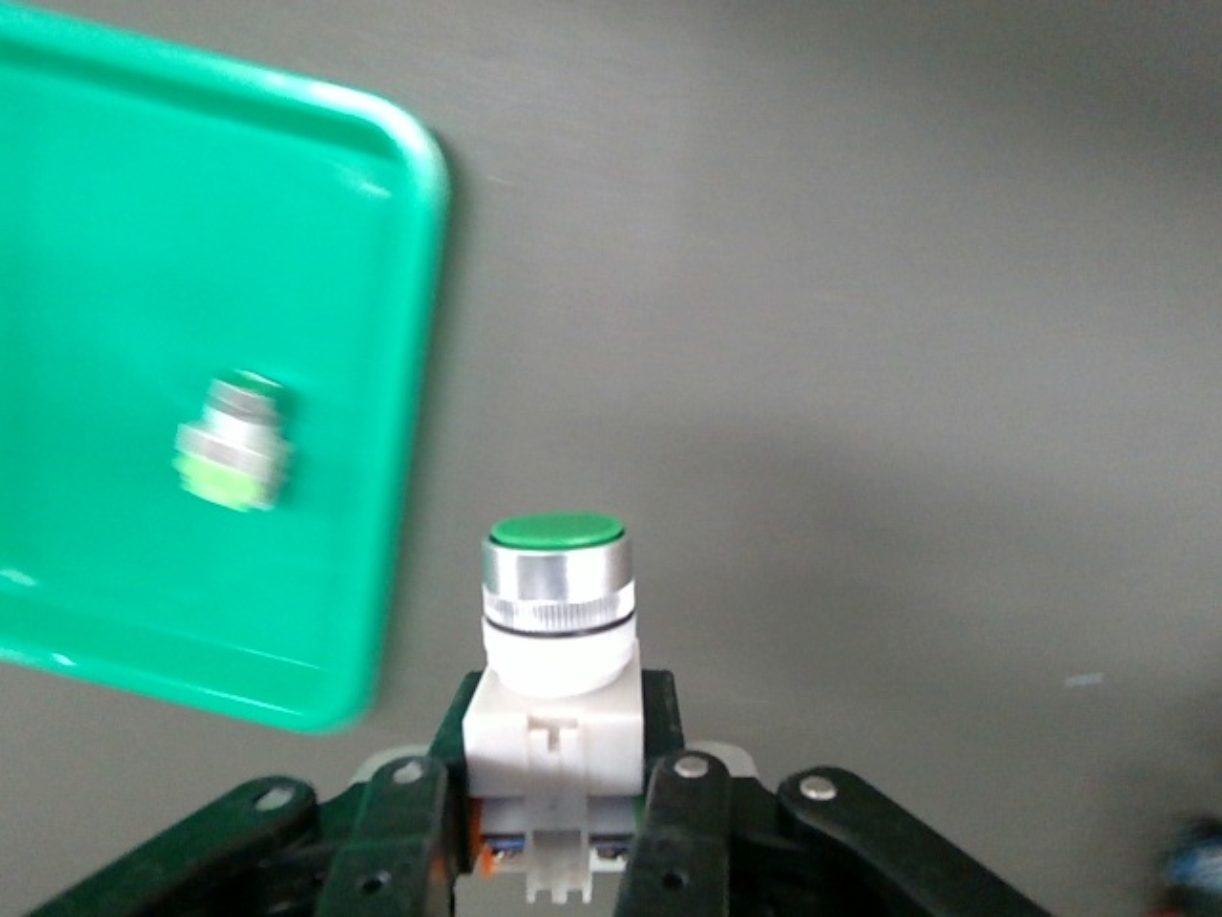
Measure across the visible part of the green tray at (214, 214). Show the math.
Actual size ≈ 32.8 cm
Opposite edges: (141, 690), (229, 60)
Size in the image = √((229 - 141)² + (690 - 60)²) = 636 px
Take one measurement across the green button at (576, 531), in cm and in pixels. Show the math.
Actual size ≈ 2.6 cm
Opposite edges: (491, 531), (623, 531)
Size in the image = 623 - 491 = 132 px
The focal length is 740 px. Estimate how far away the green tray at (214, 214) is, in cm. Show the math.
Depth = focal length · actual size / size in the image = 740 · 32.8 / 636 = 38.2 cm
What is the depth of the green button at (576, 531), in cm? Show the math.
Depth = focal length · actual size / size in the image = 740 · 2.6 / 132 = 14.6 cm
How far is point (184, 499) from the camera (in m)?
0.408
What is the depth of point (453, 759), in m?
0.125
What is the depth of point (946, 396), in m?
0.363
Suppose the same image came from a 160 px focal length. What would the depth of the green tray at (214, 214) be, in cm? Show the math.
Depth = focal length · actual size / size in the image = 160 · 32.8 / 636 = 8.3 cm
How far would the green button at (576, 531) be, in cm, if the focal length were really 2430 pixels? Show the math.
Depth = focal length · actual size / size in the image = 2430 · 2.6 / 132 = 47.9 cm
